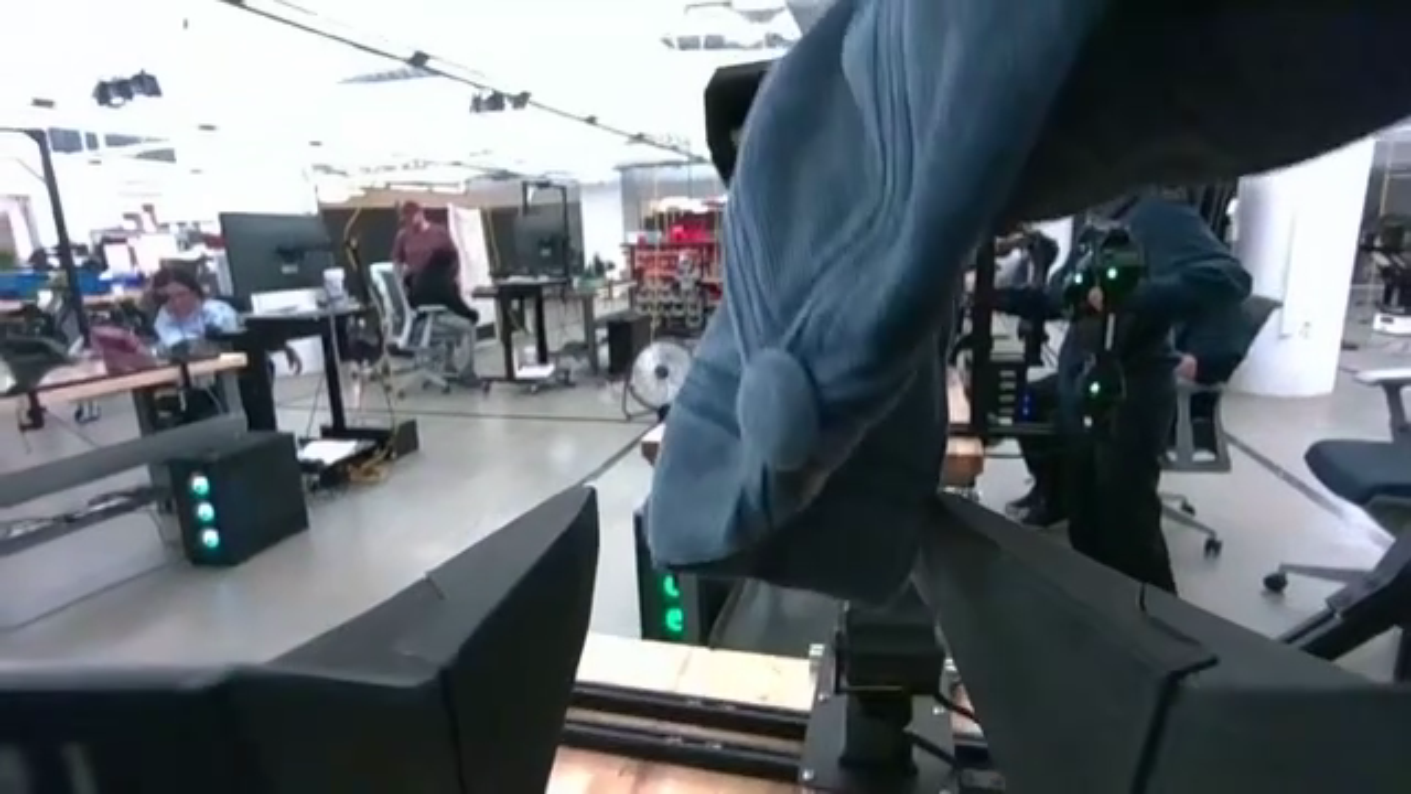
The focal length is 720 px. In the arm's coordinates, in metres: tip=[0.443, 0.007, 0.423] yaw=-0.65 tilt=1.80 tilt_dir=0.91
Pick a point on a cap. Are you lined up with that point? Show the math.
Cap: at (882, 290)
Spot straight below the gripper: (776, 527)
Gap right in the picture ≈ 0.013 m
Gap up in the picture ≈ -0.013 m (as if seen from straight overhead; perspective puts the point's pixel above the landing spot)
Picture right, in the arm's axes = (cos(yaw), sin(yaw)) = (cos(-0.65), sin(-0.65)) = (0.796, -0.605)
Picture up, in the arm's axes = (-sin(yaw), cos(yaw)) = (0.605, 0.796)
Move = gap right × picture right + gap up × picture up = 0.013 × (0.796, -0.605) + (-0.013) × (0.605, 0.796) = (0.002, -0.018) m
Target = tip + move = (0.443, 0.007) + (0.002, -0.018) = (0.445, -0.011) m
Distance to move = √(0.002² + (-0.018)²) = 0.018 m
Lined up (within 0.02 m)? 0.018 < 0.02, so yes
